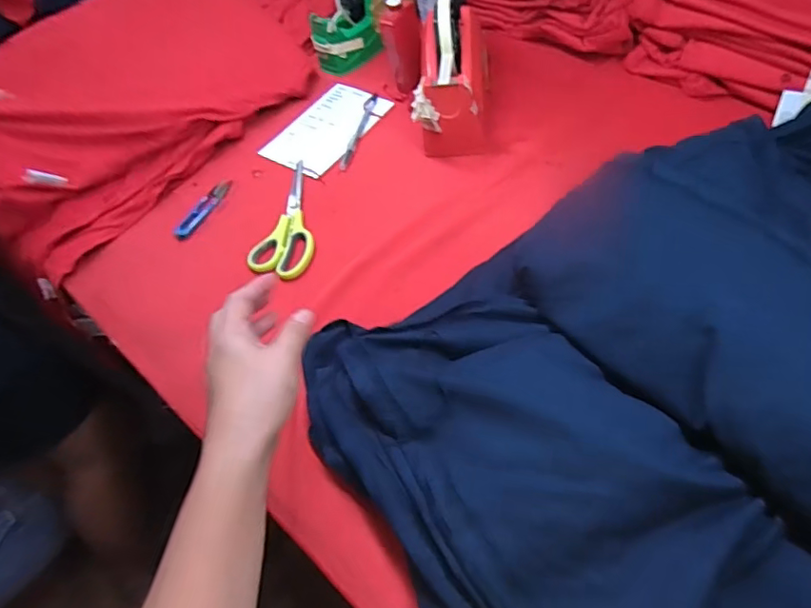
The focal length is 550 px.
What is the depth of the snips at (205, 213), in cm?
68.0
